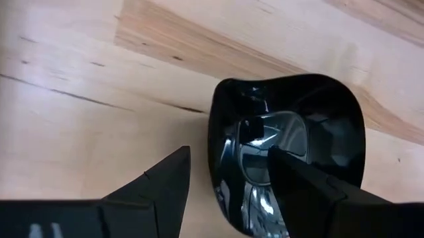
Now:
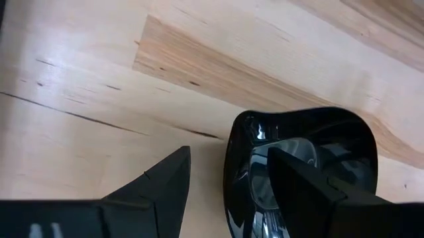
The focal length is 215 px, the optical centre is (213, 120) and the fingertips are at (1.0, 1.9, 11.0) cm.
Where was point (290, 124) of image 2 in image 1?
[274, 94]
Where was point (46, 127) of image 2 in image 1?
[33, 103]
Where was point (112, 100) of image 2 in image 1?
[96, 77]
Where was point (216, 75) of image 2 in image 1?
[200, 49]
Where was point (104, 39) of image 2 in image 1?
[84, 15]
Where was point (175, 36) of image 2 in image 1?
[157, 10]
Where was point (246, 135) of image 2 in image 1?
[229, 106]
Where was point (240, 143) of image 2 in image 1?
[223, 114]
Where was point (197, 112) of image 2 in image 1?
[181, 86]
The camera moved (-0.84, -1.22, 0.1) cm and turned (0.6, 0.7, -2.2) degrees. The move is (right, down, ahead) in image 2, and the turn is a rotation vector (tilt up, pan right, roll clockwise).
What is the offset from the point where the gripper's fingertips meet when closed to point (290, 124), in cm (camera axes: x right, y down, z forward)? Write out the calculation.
Match in image 1: (274, 94)
Lens distortion: small
With the camera's turn undone = (274, 94) rotated by (-0.6, -0.7, 2.2) degrees = (272, 99)
Parallax in y = 99 − 124 = -25 px
Pixels from centre = 99 − 120 = -21 px
Depth = (focal length × move down − pixels from centre × move ahead) ÷ parallax = (215 × (-1.22) − (-21) × 0.1) ÷ (-25) = (-262.3 − (-2.1)) ÷ (-25) = -260.2 ÷ (-25) = 10.4 cm
Right of the camera = (x − centre x) × depth ÷ focal length = (290 − 213) × 10.4 ÷ 215 = 3.7 cm
Down from the camera = (y − centre y) × depth ÷ focal length = (124 − 120) × 10.4 ÷ 215 = 0.2 cm
From the fingertips = (right, down, depth) − fingertips = (3.7, 0.2, 10.4) − (1.0, 1.9, 11.0) = (2.7, -1.7, -0.6) cm
Between the fingers? maybe
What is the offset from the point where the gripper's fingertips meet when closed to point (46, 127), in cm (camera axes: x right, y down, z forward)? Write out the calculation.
Match in image 1: (33, 103)
Lens distortion: small
With the camera's turn undone = (33, 103) rotated by (-0.6, -0.7, 2.2) degrees = (29, 98)
Parallax in y = 98 − 127 = -29 px
Pixels from centre = 98 − 120 = -22 px
Depth = (focal length × move down − pixels from centre × move ahead) ÷ parallax = (215 × (-1.22) − (-22) × 0.1) ÷ (-29) = (-262.3 − (-2.2)) ÷ (-29) = -260.1 ÷ (-29) = 9.0 cm
Right of the camera = (x − centre x) × depth ÷ focal length = (46 − 213) × 9.0 ÷ 215 = -7.0 cm
Down from the camera = (y − centre y) × depth ÷ focal length = (127 − 120) × 9.0 ÷ 215 = 0.3 cm
From the fingertips = (right, down, depth) − fingertips = (-7.0, 0.3, 9.0) − (1.0, 1.9, 11.0) = (-8.0, -1.6, -2.0) cm
Between the fingers? no
